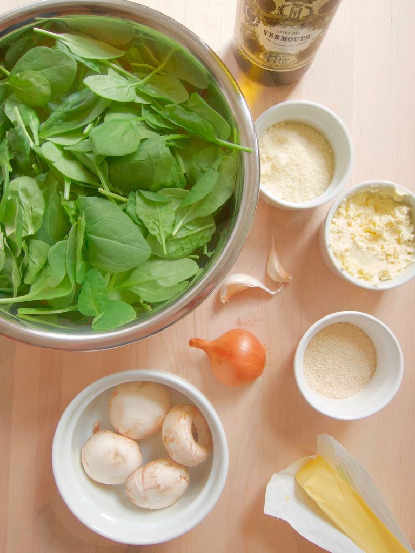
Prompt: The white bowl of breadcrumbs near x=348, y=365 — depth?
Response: 55 cm.

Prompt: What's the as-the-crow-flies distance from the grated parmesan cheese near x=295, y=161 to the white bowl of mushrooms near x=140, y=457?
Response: 27 cm.

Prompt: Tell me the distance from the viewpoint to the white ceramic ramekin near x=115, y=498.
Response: 54 cm.

